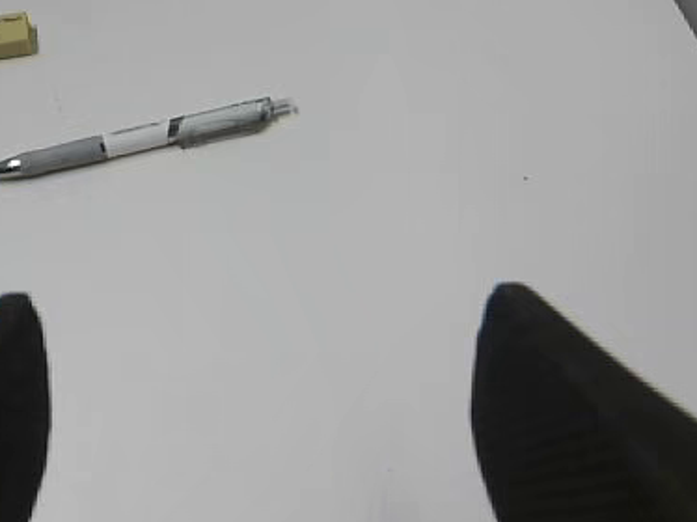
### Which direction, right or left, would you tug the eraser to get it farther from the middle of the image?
left

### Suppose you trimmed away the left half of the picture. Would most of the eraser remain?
no

